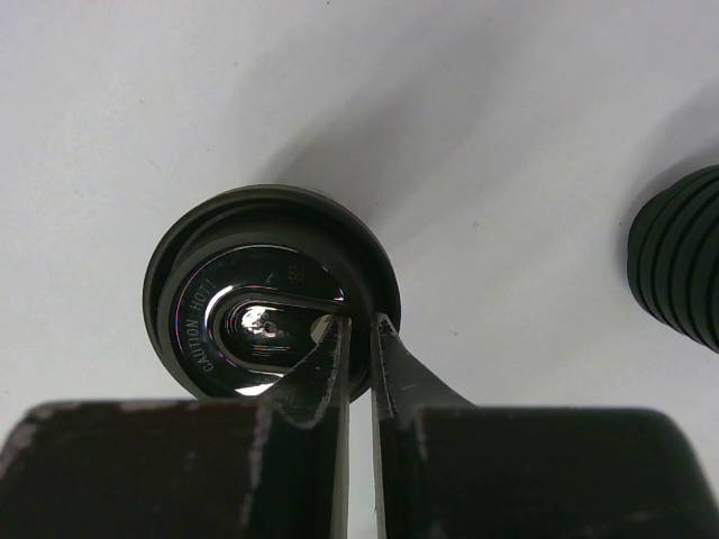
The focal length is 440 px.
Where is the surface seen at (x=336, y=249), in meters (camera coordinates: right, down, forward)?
(-0.009, -0.007, 0.141)

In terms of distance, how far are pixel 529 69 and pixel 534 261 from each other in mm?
101

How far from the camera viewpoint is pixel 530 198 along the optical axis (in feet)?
0.776

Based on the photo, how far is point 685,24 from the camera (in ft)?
0.692

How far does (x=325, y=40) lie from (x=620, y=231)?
0.188 meters

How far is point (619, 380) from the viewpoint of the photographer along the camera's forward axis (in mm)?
274

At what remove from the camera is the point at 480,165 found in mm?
230

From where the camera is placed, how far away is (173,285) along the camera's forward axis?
14.1 cm

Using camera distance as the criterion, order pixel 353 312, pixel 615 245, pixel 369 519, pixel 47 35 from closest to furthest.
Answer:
pixel 353 312
pixel 47 35
pixel 615 245
pixel 369 519

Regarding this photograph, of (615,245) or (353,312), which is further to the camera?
(615,245)

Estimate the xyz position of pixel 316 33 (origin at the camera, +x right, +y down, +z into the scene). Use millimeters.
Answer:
(-23, -114, 208)

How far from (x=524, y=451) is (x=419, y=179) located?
21.0 cm

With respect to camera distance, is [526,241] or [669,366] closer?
[526,241]

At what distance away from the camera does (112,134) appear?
22.0cm

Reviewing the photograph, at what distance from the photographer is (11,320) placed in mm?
251

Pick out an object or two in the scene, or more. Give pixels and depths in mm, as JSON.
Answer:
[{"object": "lid", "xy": [260, 304], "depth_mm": 145}]

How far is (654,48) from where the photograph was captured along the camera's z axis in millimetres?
214
